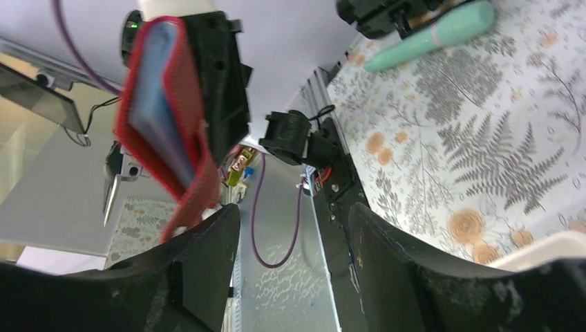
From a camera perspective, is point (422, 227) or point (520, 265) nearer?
point (520, 265)

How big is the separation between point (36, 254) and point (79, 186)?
103.7cm

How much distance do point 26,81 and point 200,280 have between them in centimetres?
73.3

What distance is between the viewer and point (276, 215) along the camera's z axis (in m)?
0.728

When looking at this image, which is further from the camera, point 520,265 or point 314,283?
point 314,283

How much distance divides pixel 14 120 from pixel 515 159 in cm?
343.9

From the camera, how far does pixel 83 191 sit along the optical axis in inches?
79.76

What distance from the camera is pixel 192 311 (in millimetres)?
80

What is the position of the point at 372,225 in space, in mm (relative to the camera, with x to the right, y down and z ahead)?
(27, 20, 105)

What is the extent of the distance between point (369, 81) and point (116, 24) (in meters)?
0.570

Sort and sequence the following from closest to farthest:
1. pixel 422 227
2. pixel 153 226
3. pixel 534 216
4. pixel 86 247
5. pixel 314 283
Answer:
pixel 534 216, pixel 422 227, pixel 314 283, pixel 86 247, pixel 153 226

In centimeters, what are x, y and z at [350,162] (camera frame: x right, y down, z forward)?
(10.2, -1.3, 55.6)

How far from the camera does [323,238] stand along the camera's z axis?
545mm

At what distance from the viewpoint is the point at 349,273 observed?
0.465 m

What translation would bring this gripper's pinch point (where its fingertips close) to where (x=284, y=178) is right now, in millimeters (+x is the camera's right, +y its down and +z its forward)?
(-28, 5, 606)

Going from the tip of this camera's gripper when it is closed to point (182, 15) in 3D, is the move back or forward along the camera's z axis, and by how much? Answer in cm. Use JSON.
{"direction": "forward", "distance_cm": 8.8}

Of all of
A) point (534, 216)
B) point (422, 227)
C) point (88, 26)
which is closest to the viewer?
point (534, 216)

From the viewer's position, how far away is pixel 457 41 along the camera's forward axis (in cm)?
41.0

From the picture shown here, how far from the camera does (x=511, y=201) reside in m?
0.308

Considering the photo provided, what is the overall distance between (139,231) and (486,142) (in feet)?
7.515

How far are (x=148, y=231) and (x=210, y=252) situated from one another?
2356mm

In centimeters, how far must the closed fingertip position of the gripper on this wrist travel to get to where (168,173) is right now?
6.6

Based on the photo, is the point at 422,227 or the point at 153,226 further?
the point at 153,226

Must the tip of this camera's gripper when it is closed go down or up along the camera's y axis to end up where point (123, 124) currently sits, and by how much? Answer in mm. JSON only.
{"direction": "up", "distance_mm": 37}

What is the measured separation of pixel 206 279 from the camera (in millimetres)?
92

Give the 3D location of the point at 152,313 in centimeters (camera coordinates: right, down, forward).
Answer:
(-2.9, 2.9, 5.9)

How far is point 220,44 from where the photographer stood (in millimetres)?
226
